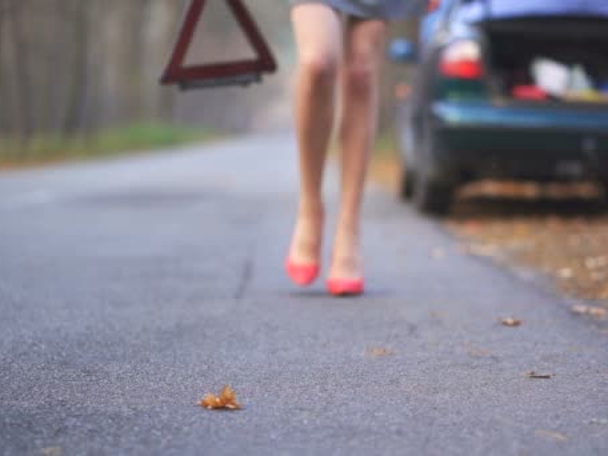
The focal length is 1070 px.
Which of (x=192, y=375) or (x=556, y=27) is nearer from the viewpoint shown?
(x=192, y=375)

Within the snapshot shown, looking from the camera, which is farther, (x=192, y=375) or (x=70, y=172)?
(x=70, y=172)

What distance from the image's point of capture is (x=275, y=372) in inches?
112

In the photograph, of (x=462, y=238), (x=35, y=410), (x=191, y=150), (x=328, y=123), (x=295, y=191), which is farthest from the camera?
(x=191, y=150)

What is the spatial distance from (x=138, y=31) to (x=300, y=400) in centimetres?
3615

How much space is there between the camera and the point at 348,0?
13.4ft

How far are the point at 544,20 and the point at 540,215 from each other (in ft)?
5.15

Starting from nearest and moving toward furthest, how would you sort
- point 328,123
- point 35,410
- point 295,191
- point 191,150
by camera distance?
point 35,410 → point 328,123 → point 295,191 → point 191,150

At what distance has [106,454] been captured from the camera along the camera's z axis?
6.98 ft

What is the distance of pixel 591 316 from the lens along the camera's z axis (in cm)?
377

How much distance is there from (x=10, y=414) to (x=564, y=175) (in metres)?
5.07

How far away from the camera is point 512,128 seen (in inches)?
262

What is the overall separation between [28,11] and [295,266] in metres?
27.0

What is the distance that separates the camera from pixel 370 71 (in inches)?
169

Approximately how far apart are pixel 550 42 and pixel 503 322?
13.3 ft

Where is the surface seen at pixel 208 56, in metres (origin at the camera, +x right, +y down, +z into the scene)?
(-0.43, -0.77, 4.85)

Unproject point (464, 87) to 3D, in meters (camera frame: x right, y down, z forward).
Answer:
(1.02, -0.89, 6.72)

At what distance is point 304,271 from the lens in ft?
14.0

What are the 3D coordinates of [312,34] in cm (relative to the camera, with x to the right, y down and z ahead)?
(3, -73, 401)

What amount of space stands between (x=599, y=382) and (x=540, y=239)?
143 inches

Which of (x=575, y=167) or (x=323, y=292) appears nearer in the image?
(x=323, y=292)

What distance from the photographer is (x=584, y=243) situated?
19.7ft

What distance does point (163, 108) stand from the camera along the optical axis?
46.7 metres
